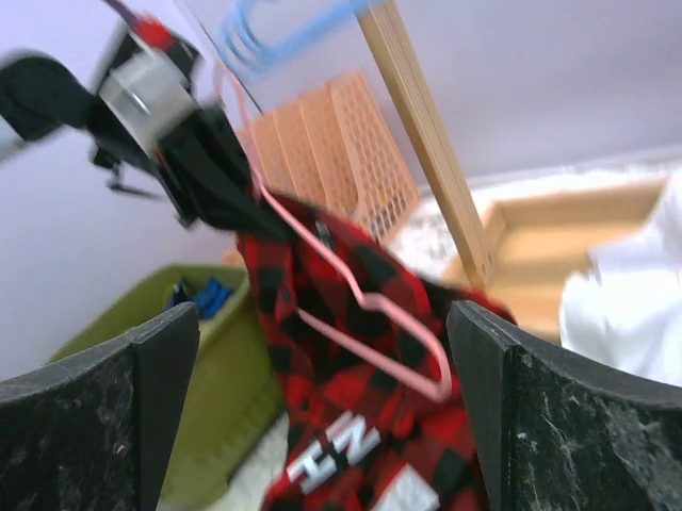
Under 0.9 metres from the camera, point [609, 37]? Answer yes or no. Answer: yes
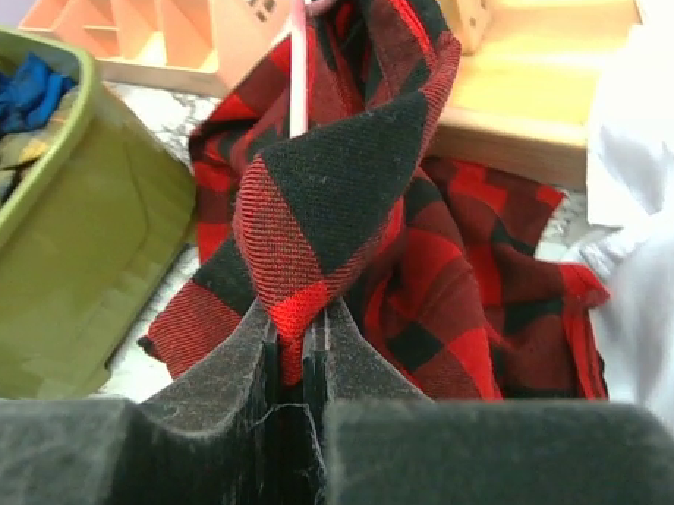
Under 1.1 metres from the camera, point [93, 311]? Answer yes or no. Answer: yes
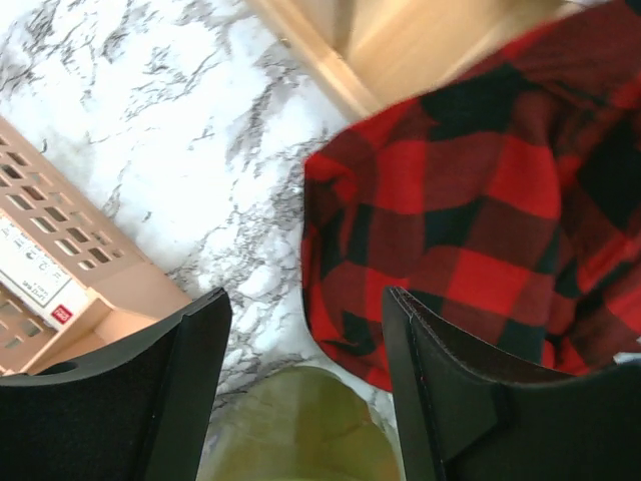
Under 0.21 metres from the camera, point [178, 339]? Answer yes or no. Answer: yes
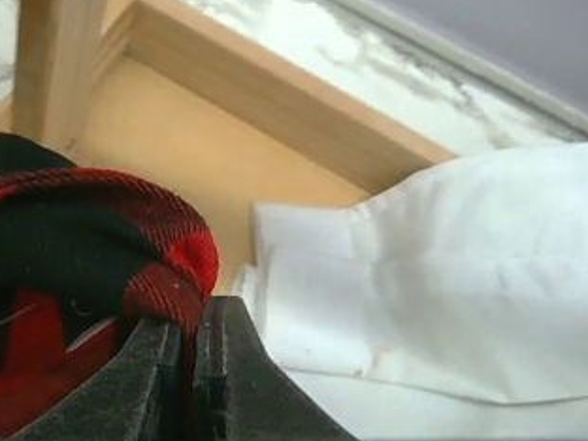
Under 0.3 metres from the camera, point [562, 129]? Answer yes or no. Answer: no
